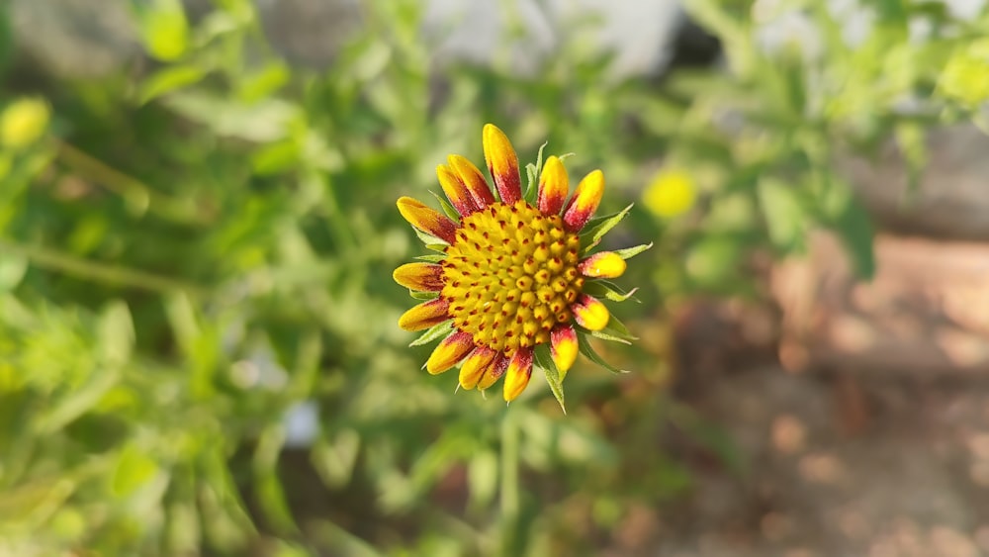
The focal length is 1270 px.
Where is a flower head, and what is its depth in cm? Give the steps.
Pixel: (510, 270)
Endpoints: (506, 138), (508, 401)
Apparent size = sqrt((508 - 506)^2 + (401 - 138)^2) = 263 px
Physical size: about 3.5 cm
Depth = focal length * physical size / apparent size = 1270 * 3.5 / 263 = 16.9 cm
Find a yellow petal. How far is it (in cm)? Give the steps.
Pixel: (501, 163)
Endpoints: (490, 124), (513, 203)
Apparent size = sqrt((513 - 490)^2 + (203 - 124)^2) = 82 px
Physical size: about 1.1 cm
Depth = focal length * physical size / apparent size = 1270 * 1.1 / 82 = 17.0 cm
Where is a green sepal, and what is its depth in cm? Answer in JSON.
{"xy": [550, 373], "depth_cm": 16.7}
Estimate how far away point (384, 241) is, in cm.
25.5
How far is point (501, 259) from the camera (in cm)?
17.1
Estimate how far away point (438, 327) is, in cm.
17.5
